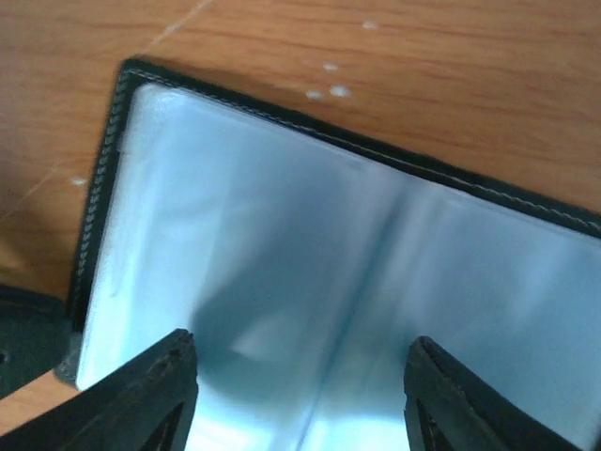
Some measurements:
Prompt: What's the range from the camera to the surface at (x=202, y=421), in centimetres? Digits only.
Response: 11.1

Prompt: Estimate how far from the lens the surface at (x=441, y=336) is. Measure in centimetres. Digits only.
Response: 9.8

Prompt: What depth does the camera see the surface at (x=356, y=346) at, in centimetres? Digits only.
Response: 10.2

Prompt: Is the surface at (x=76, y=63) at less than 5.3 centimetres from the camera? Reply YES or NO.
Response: NO

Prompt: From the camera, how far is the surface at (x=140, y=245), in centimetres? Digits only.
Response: 10.9

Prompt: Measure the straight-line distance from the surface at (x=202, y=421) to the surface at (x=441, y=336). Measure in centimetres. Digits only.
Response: 7.5

